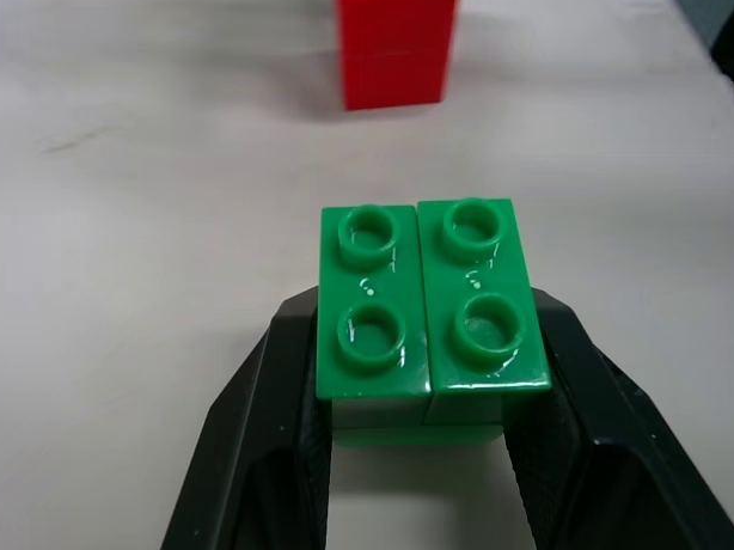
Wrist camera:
(1) What's the z-distance of the green cube located at (429, 310) from the camera? Round it. Answer 'not visible' if you can't see it.
Solution: approximately 7 cm
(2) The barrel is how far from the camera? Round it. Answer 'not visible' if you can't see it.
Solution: not visible
(3) How much distance separates the camera from the red cube? Round it. Answer 'not visible' if you can't see it.
Solution: approximately 13 cm
